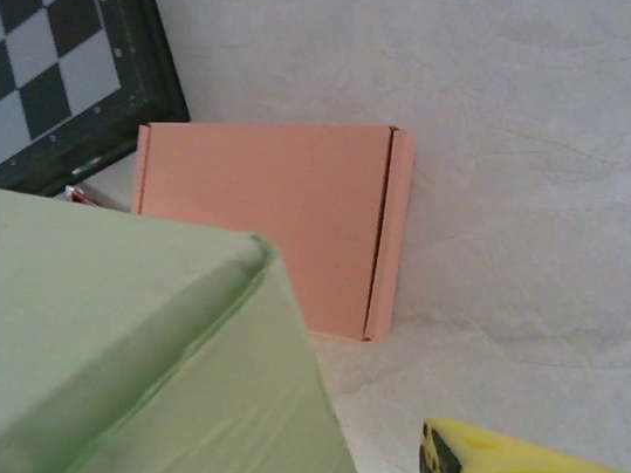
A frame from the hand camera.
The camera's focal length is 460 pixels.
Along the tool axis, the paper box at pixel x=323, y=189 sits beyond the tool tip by 15 cm.
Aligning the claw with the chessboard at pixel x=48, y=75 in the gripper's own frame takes 17 cm left and 5 cm up.
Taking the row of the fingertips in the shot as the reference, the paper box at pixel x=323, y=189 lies above it.
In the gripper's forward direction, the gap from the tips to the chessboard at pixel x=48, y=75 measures 25 cm.
